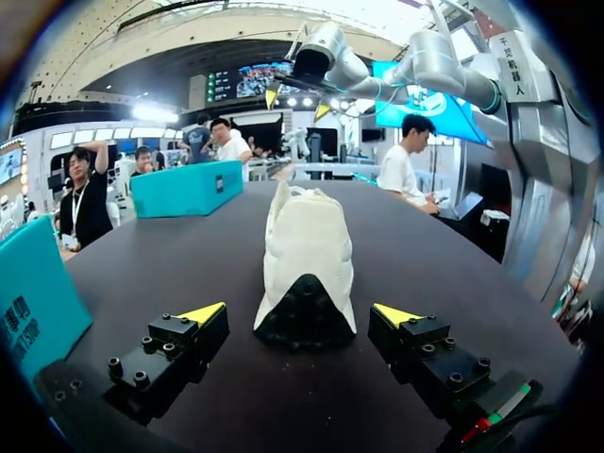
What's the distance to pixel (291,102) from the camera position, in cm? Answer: 565.3
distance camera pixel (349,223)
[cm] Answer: 44.4
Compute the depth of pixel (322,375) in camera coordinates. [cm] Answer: 12.5
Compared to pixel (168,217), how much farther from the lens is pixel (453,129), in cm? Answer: 59.8
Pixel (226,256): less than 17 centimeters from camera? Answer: nope
